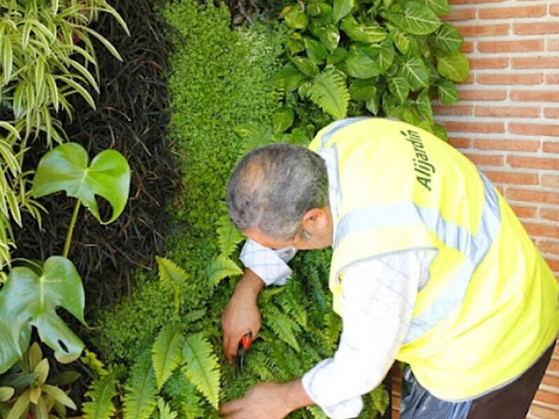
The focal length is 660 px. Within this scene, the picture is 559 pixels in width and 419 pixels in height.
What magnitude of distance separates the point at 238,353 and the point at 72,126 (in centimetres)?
88

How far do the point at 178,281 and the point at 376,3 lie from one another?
1.28 metres

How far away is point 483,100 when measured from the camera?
2.81 meters

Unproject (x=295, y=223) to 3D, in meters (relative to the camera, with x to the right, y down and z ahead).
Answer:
(0.04, 0.03, 1.49)

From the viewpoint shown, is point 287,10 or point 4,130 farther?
point 287,10

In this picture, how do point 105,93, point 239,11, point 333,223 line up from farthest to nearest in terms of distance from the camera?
point 239,11 → point 105,93 → point 333,223

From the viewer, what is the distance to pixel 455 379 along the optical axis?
1693mm

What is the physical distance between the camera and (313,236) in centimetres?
157

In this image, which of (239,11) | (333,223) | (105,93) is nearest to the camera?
(333,223)

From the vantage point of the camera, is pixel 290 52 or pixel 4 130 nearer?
pixel 4 130

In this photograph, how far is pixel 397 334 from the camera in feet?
4.85

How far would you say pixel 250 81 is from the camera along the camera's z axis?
2332mm

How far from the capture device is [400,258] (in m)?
1.42

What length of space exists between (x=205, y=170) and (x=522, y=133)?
1.37 m

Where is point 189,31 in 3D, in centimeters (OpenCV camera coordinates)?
(-29, -58, 215)

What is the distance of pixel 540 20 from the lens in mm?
2602

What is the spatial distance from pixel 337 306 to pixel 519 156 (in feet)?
4.90

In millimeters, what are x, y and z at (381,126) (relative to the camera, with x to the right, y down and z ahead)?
(257, -211, 1675)

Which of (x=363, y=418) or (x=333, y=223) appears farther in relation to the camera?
(x=363, y=418)

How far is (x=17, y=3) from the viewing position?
5.30 ft

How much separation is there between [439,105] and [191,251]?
1.35 meters

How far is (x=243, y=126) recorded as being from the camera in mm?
2312

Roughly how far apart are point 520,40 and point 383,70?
2.09ft
